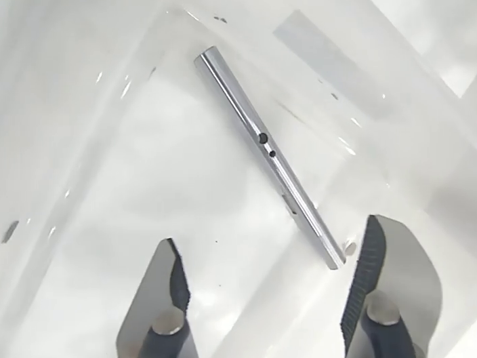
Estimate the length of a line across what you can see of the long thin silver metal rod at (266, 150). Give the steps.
Physical span ≈ 16.3 cm
Edges: (203, 52), (340, 265)
Span in the image = √((340 - 203)² + (265 - 52)²) = 253 px
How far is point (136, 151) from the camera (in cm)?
18.4
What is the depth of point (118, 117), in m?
0.175
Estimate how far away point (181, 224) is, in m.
0.206
